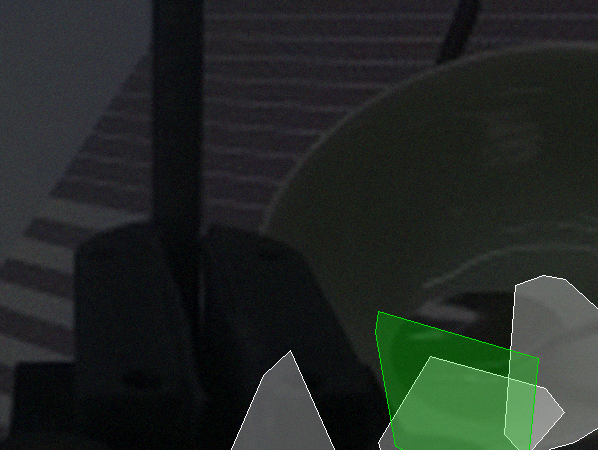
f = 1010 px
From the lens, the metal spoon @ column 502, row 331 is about 28 cm away.
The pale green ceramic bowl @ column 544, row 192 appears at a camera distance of 30 cm.
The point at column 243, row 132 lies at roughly 41 cm from the camera.
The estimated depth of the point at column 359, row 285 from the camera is 30 cm.
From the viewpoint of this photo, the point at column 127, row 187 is 42 cm away.
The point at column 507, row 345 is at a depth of 27 cm.
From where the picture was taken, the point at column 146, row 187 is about 41 cm away.
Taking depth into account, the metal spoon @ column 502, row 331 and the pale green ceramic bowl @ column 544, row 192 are 5 cm apart.
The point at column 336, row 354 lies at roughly 8 cm from the camera.
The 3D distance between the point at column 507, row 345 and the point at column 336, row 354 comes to 19 cm.
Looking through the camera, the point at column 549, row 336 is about 27 cm away.
